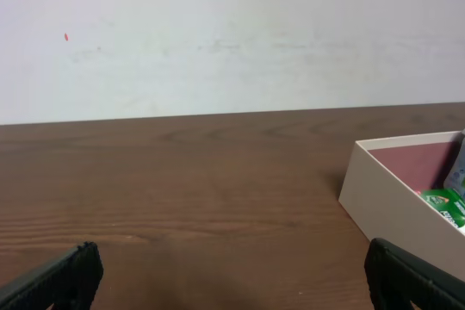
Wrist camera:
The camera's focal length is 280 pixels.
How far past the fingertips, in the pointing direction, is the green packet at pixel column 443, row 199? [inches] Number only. 7.7
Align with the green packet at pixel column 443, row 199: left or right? right
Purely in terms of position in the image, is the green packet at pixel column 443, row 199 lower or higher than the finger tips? higher
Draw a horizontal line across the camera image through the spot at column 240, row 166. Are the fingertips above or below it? below
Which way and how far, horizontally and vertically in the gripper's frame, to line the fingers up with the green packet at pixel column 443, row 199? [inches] right: 9.9, then down: 4.5
